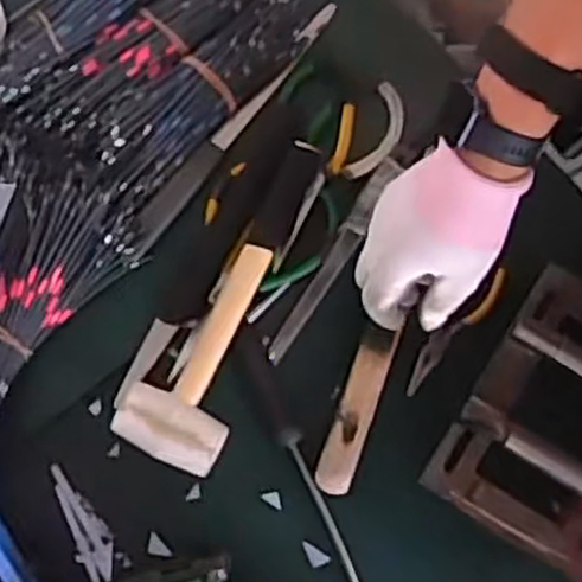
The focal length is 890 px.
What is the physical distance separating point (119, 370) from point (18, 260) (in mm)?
114

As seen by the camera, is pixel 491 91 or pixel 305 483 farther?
pixel 305 483

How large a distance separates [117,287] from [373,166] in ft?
0.739

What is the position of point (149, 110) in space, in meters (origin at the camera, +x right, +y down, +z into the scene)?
(-0.113, -0.144, 0.704)

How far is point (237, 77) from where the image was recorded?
715 millimetres

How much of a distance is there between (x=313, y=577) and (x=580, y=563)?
0.626 feet

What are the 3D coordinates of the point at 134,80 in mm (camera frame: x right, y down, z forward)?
(-126, -170, 709)

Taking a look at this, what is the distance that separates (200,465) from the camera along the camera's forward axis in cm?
65.3

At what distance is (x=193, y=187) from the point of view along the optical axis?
2.341 feet

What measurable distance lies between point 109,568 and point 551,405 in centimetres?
36.6

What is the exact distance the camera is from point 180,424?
649 mm

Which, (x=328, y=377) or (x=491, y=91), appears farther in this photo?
(x=328, y=377)

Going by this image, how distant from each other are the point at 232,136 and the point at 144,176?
0.080 meters

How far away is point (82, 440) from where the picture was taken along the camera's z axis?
2.258 ft

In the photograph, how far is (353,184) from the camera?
0.715m

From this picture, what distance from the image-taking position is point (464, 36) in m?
1.283

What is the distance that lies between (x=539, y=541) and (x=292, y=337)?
0.232 m

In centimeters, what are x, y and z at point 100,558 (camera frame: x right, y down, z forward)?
(-14.1, 19.8, 67.0)

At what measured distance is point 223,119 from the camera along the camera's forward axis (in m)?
0.730

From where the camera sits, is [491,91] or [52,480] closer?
[491,91]

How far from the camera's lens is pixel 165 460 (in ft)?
2.168
